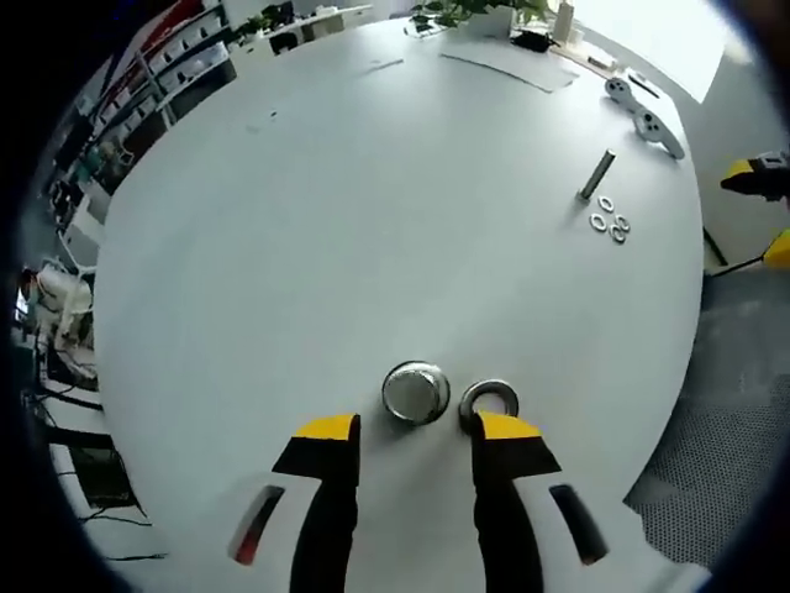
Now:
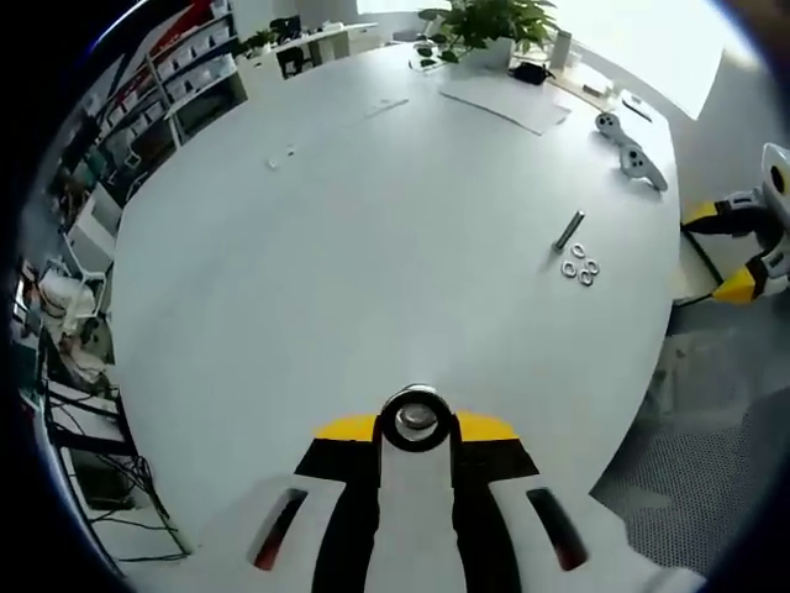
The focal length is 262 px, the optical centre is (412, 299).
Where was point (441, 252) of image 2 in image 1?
[446, 198]
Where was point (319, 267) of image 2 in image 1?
[297, 221]
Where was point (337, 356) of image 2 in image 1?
[315, 327]
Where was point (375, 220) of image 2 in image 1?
[366, 167]
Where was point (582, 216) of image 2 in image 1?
[611, 157]
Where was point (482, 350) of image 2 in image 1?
[504, 316]
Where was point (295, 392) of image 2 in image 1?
[264, 375]
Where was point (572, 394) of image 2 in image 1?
[613, 373]
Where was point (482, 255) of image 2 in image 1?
[496, 201]
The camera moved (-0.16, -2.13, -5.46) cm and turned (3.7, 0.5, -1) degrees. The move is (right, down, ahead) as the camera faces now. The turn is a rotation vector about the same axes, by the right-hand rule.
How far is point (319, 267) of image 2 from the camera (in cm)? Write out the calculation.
In image 1: (297, 221)
Lens distortion: too large to triangulate
Estimated depth: about 25.7 cm
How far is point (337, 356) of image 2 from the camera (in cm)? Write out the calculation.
In image 1: (315, 327)
Lens distortion: small
Corrected for the turn = (315, 327) rotated by (-3.7, -0.5, 1) degrees = (311, 343)
Parallax in x = 311 - 337 = -26 px
Pixels from centre = 311 - 412 = -101 px
Depth = (focal length * move right - pixels from centre * move ahead) / parallax = (262 * (-0.16) - (-101) * (-5.46)) / (-26) = (-41.92 - 551.46) / (-26) = -593.38 / (-26) = 22.8 cm
